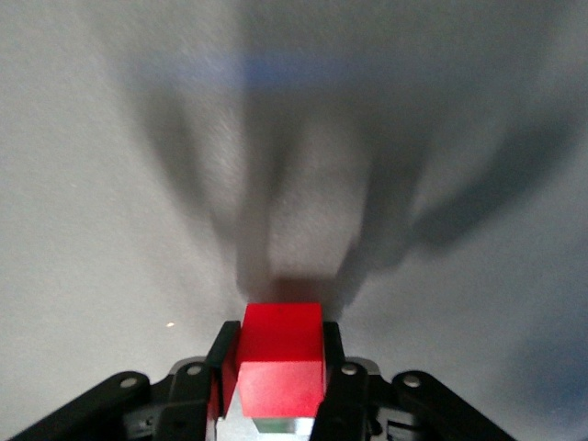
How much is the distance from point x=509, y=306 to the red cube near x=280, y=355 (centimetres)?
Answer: ~11.4 centimetres
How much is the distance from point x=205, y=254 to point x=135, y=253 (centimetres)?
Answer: ~3.0 centimetres
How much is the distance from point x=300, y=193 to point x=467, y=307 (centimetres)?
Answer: ~10.5 centimetres
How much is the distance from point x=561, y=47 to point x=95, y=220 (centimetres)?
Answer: ~16.5 centimetres
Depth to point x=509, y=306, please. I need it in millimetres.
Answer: ~170 millimetres
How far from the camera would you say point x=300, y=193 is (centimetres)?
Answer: ~13.0 centimetres
